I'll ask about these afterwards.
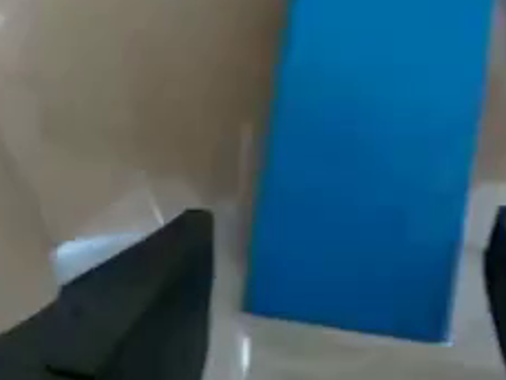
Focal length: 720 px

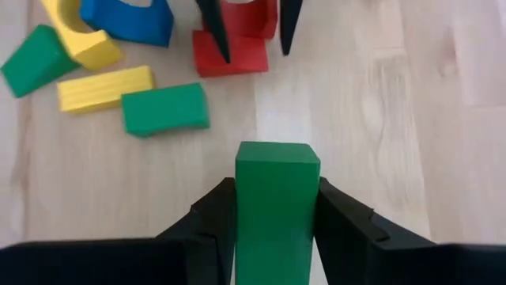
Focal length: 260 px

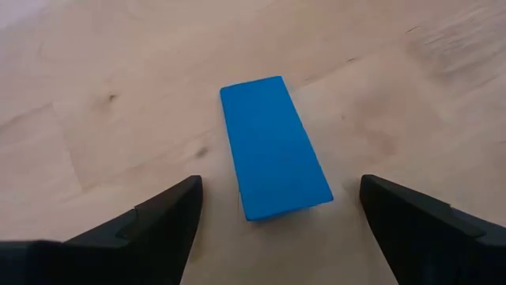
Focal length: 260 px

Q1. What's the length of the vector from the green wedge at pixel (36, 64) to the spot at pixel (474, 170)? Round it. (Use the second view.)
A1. Somewhere around 15 in.

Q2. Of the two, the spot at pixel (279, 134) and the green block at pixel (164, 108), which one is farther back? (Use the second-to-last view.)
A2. It's the spot at pixel (279, 134).

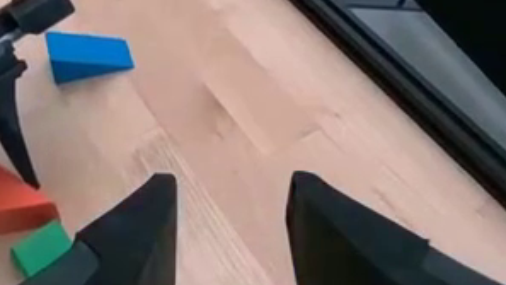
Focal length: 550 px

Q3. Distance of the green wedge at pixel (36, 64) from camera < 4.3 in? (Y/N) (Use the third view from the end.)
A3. N

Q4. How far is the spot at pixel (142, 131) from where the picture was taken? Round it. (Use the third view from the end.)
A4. Roughly 7 in.

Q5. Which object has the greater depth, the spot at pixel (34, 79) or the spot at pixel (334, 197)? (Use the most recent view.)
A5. The spot at pixel (34, 79) sits farther back.

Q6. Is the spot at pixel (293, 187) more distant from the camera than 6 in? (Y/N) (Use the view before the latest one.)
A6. N

